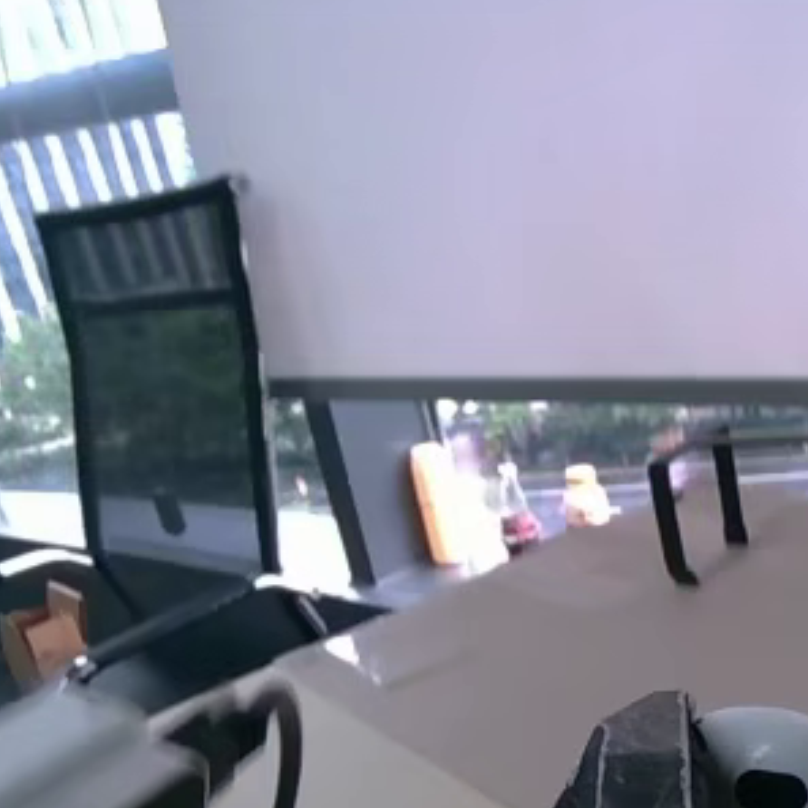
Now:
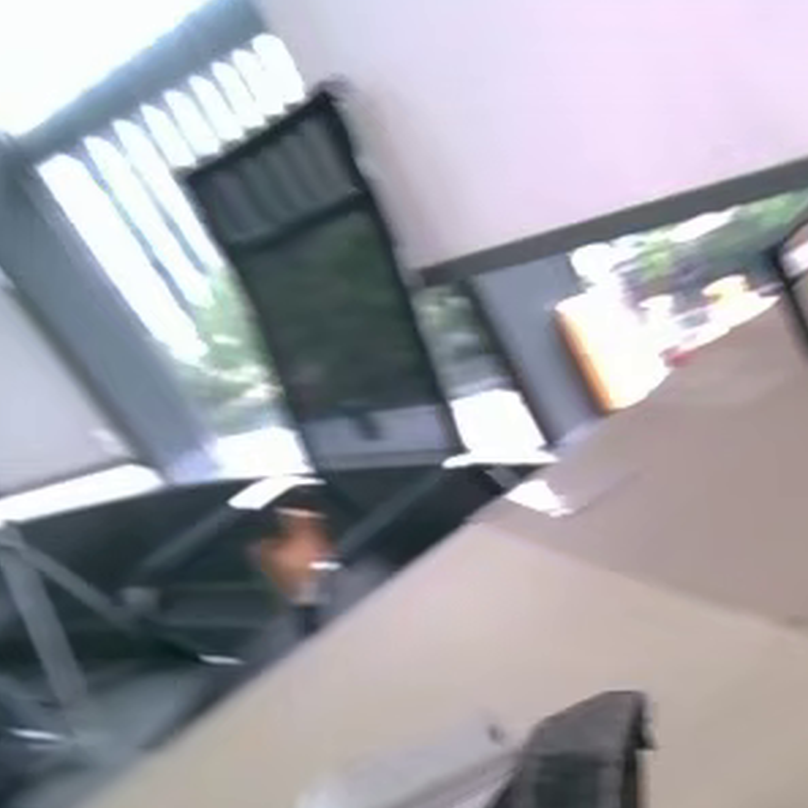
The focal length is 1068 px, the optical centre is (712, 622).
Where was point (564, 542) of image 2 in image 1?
[371, 710]
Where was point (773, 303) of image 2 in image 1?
[634, 509]
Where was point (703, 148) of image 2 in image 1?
[593, 341]
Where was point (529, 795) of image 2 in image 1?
on the gripper
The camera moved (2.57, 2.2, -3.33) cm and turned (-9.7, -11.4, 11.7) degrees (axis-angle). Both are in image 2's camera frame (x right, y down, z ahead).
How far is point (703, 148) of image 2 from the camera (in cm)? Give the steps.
In image 1: (593, 341)
Lens distortion: small
Corrected for the turn = (593, 341) rotated by (9.7, 11.4, -11.7) degrees = (728, 151)
Shift in x = 728 − 703 = 25 px
Pixels from centre = 728 − 712 = 16 px
Depth = (focal length × move right − pixels from centre × move ahead) ÷ shift = (1068 × 2.57 − 16 × (-3.33)) ÷ 25 = (2744.76 − (-53.28)) ÷ 25 = 2798.04 ÷ 25 = 111.9 cm
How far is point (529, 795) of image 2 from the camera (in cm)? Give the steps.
In image 1: it moves with the camera, so can't triangulate
Depth by eye ≈ 7.7 cm
